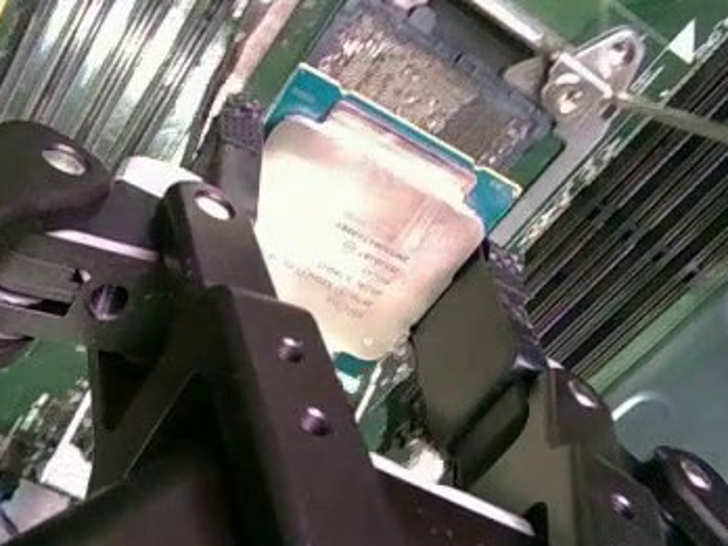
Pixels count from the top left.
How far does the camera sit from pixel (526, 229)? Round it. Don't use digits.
Eight inches
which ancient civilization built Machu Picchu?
The Inca built Machu Picchu in the 15th century.
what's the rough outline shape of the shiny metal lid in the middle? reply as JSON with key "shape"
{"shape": "roughly square with rounded corners"}
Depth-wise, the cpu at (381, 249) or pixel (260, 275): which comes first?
Pixel (260, 275)
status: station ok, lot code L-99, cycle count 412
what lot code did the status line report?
The lot code is L-99.
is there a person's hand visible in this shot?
No, there's no hand in view.
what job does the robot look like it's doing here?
It looks like the gripper is placing a processor into a motherboard socket or removing it.
